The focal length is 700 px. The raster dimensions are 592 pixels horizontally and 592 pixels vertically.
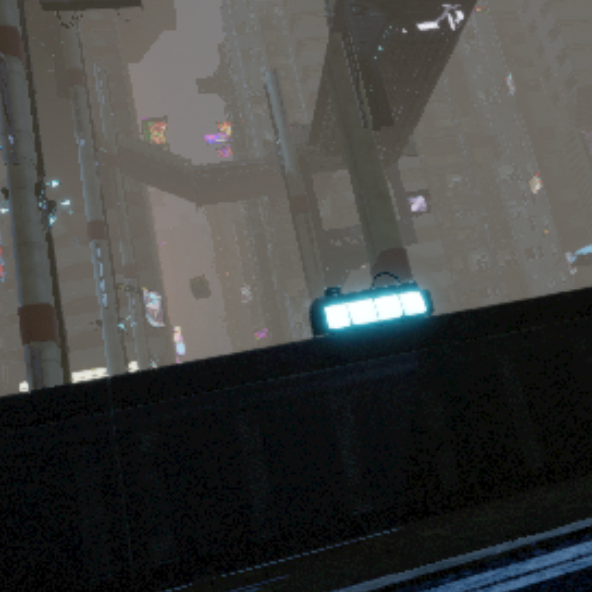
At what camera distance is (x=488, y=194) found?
225 feet

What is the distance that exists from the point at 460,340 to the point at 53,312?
1596cm

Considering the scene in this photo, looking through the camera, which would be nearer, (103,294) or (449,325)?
(449,325)

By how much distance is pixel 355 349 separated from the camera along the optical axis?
722 centimetres

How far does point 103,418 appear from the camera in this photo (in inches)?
264

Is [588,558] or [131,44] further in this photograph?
[131,44]

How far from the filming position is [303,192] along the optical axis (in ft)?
129

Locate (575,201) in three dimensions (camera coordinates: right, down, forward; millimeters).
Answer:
(30130, -10187, 71066)

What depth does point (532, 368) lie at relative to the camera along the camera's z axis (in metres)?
7.15

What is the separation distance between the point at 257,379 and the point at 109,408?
139 cm

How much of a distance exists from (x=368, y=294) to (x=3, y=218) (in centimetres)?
6251

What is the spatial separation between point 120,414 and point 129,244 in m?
48.4

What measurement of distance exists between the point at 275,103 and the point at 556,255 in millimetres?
38808

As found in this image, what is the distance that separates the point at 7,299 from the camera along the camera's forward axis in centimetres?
6085

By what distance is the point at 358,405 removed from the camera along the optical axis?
6.90m

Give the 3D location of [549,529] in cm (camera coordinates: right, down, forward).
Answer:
(148, 136, 389)

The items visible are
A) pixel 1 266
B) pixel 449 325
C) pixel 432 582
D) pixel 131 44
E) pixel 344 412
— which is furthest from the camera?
pixel 131 44

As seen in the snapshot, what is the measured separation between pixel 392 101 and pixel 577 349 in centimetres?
2471

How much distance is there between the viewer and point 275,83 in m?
40.8

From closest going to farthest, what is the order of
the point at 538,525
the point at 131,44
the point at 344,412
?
the point at 538,525 → the point at 344,412 → the point at 131,44

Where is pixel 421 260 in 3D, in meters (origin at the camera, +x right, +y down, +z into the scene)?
(11.75, -3.33, 62.94)

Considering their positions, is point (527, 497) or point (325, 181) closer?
point (527, 497)

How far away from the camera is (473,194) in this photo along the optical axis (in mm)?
66578
